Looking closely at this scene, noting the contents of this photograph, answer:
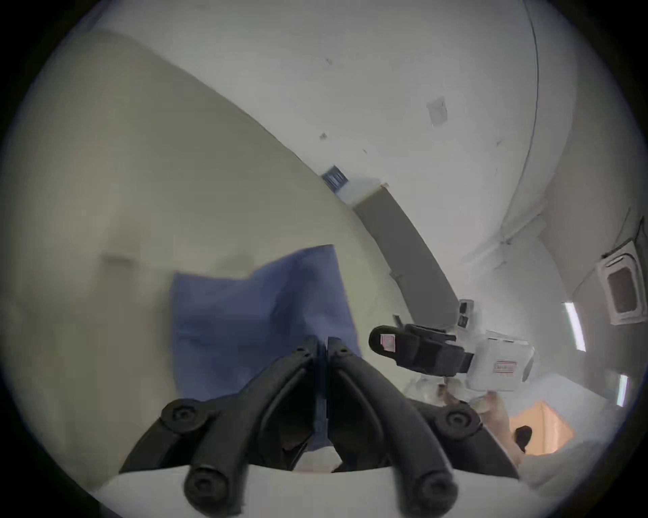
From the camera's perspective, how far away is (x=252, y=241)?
0.30 m

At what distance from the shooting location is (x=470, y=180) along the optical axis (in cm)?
164.0

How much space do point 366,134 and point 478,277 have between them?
4675 mm

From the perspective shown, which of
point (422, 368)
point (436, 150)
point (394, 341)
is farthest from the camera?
point (436, 150)

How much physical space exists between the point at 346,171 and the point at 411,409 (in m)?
1.34

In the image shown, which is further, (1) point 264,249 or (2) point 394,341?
(1) point 264,249

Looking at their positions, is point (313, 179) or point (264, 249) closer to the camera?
point (264, 249)

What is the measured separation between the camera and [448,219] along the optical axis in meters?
2.21

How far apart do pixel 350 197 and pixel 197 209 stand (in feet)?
4.33

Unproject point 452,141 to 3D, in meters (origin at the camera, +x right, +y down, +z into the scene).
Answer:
(1.063, -0.983, 1.159)

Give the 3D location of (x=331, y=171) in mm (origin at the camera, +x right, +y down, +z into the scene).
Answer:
(45, -583, 1182)

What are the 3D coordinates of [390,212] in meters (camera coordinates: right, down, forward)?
(0.453, -0.322, 1.239)

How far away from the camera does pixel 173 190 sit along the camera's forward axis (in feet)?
0.66

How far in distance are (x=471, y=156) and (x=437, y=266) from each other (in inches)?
54.38

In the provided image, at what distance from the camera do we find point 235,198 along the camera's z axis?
315mm

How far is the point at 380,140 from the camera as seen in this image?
1058 mm

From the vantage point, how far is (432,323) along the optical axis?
0.89 meters

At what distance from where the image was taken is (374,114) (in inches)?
35.22

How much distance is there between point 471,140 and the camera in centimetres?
116.6

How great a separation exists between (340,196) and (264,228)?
1134mm

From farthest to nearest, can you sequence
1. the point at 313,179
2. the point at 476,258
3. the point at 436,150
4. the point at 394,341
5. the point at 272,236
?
the point at 476,258
the point at 436,150
the point at 313,179
the point at 272,236
the point at 394,341

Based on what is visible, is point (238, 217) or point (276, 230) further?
point (276, 230)

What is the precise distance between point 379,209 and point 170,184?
1.27 metres
